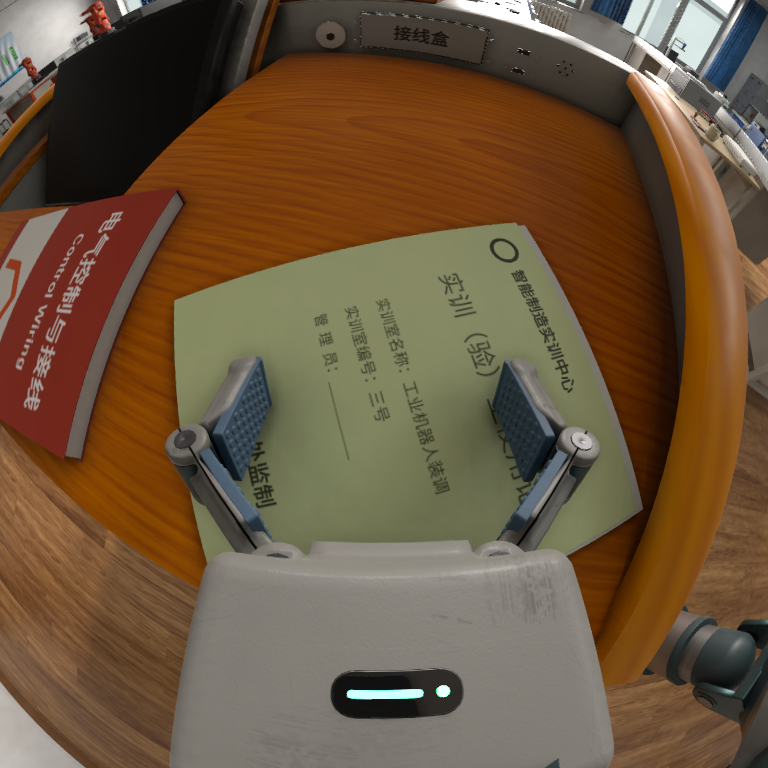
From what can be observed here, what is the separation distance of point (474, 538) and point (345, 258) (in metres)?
0.147

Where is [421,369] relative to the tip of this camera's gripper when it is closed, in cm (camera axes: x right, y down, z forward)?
(1.7, -0.5, 1.2)

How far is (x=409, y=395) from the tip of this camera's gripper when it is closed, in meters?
0.015

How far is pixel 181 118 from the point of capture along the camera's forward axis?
252mm

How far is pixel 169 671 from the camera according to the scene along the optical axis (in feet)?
2.667

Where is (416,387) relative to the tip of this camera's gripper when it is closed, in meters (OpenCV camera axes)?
(0.014, 0.003, 0.009)

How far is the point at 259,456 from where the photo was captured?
0.135 m

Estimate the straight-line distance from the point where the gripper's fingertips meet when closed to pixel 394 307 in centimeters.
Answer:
4.1

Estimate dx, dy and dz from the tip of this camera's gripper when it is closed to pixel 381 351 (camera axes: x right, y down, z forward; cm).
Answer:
(-0.1, -1.3, 1.4)

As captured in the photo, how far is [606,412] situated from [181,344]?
21.9 centimetres

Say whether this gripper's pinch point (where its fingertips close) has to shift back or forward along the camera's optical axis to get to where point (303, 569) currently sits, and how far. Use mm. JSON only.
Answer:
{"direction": "back", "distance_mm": 86}

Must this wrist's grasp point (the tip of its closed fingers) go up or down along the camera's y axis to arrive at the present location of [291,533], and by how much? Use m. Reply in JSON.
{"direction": "down", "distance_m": 0.063}

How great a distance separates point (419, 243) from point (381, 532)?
0.144 m

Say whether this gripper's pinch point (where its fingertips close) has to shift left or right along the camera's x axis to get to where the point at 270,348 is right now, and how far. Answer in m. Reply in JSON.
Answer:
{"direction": "left", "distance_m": 0.053}

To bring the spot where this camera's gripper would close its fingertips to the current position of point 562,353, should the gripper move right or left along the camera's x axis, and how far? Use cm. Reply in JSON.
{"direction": "right", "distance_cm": 9.0}

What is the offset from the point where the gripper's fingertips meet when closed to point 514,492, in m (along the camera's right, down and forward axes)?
(0.057, 0.049, -0.003)

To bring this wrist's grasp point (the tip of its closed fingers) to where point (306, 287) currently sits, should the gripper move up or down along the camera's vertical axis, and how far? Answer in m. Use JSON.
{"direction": "up", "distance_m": 0.047}

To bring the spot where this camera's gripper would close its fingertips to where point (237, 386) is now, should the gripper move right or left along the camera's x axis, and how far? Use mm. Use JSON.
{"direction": "left", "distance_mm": 51}

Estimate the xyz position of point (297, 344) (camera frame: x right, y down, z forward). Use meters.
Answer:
(-0.040, -0.018, 0.150)

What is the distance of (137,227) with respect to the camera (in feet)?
0.531
